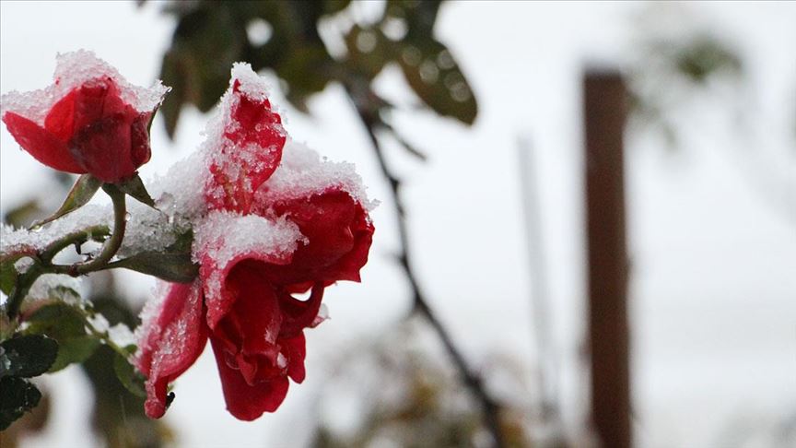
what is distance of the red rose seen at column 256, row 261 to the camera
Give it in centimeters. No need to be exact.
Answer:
30 cm from the camera.
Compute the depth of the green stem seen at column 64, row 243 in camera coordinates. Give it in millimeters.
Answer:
About 302 mm from the camera.
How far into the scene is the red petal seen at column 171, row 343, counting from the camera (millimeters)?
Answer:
About 304 mm.
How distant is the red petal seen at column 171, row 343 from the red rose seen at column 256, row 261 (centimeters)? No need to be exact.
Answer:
About 3 cm.
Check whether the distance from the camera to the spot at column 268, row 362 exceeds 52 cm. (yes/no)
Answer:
no
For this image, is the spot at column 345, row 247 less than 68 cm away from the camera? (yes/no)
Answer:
yes
